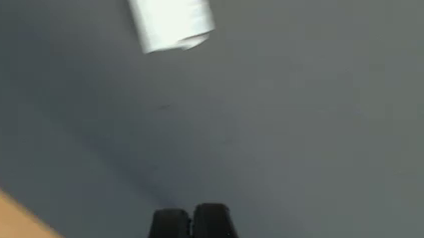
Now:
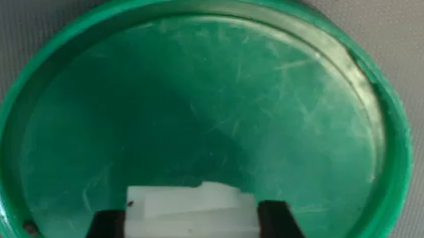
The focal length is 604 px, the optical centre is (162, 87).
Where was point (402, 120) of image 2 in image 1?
out of view
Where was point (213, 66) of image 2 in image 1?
out of view
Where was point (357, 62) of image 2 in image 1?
out of view
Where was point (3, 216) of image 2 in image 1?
out of view
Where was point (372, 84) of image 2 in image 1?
out of view
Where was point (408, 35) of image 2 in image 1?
out of view
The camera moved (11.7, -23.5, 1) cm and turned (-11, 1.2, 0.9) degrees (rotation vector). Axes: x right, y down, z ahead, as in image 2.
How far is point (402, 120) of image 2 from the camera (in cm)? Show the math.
Same point in image 1: out of view, so can't triangulate
Depth ≈ 12.3 cm
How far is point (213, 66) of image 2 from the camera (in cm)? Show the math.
Same point in image 1: out of view, so can't triangulate
Depth ≈ 12.0 cm
